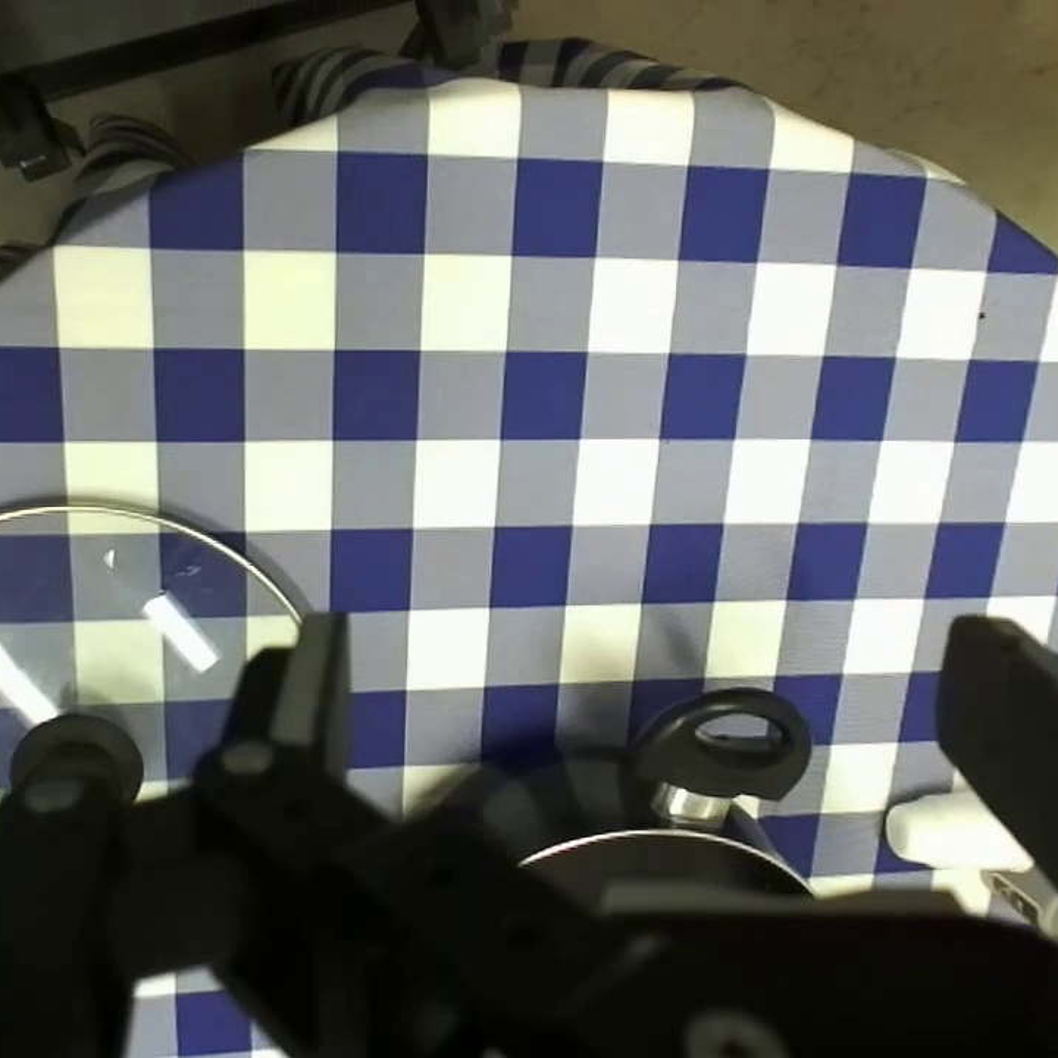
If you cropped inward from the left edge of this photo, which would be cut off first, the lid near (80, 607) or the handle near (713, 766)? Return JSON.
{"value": "the lid"}

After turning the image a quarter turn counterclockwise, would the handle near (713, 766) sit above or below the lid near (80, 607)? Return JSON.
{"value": "above"}

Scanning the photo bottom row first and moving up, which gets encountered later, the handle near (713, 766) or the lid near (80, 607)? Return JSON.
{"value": "the lid"}

